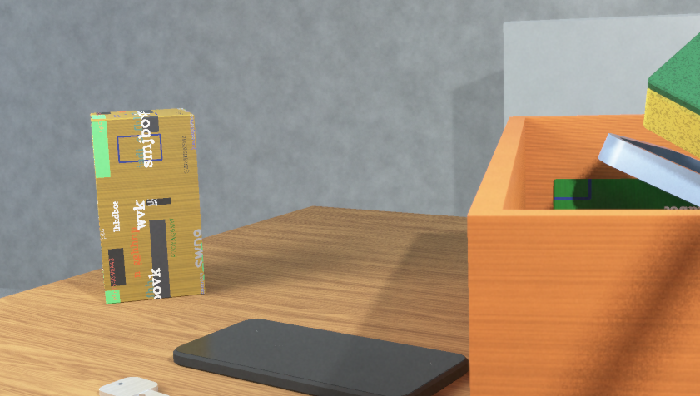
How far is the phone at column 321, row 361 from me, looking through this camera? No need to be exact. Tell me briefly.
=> Looks like 52 cm.
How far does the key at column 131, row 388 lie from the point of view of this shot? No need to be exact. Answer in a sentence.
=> The depth is 50 cm.
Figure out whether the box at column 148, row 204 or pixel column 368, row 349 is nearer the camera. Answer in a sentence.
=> Pixel column 368, row 349 is nearer the lens.
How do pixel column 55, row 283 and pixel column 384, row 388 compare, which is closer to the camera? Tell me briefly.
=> Should be pixel column 384, row 388.
